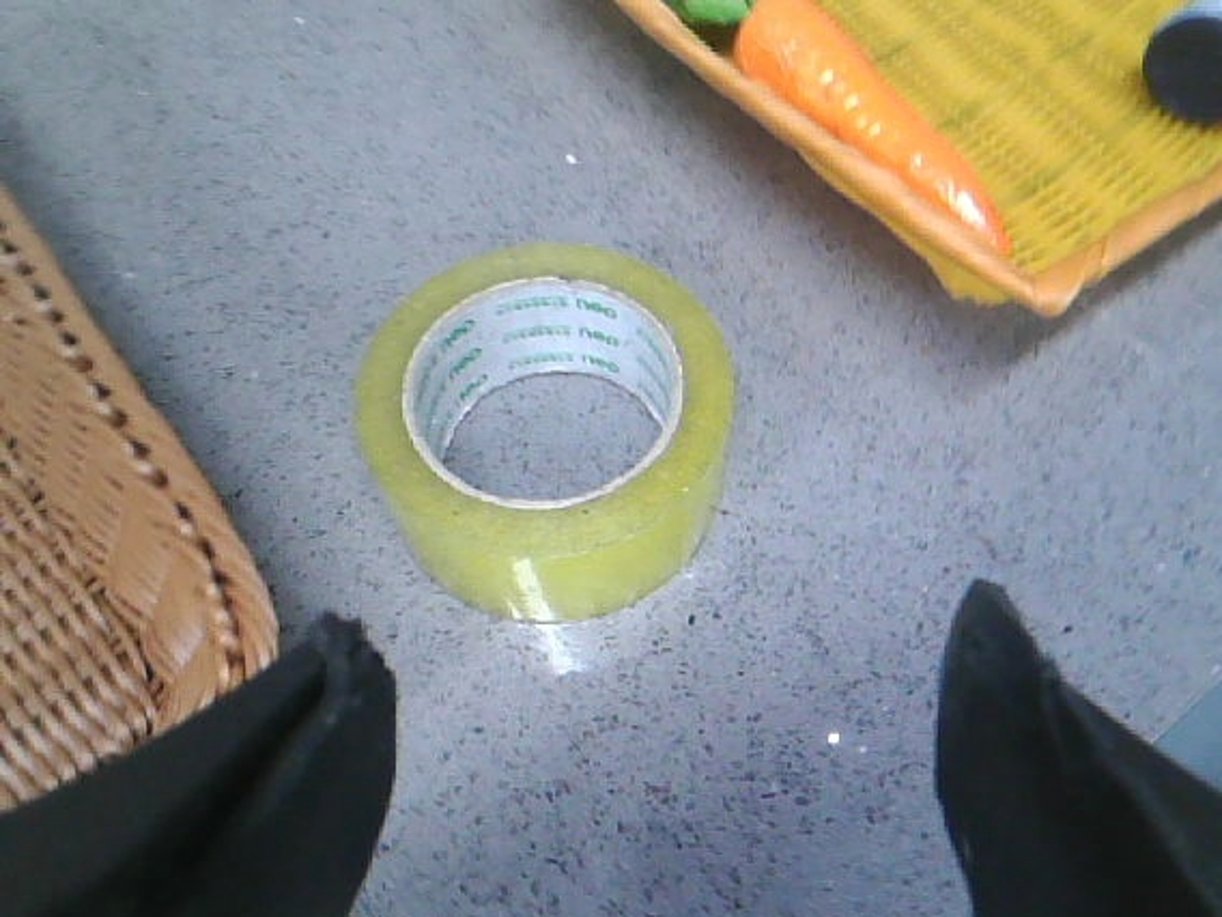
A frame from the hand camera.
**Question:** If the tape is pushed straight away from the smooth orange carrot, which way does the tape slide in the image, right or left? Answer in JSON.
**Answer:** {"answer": "left"}

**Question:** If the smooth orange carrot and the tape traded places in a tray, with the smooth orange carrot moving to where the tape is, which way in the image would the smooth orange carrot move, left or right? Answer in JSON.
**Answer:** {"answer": "left"}

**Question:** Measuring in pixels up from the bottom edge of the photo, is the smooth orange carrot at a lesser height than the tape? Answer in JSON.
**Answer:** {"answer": "no"}

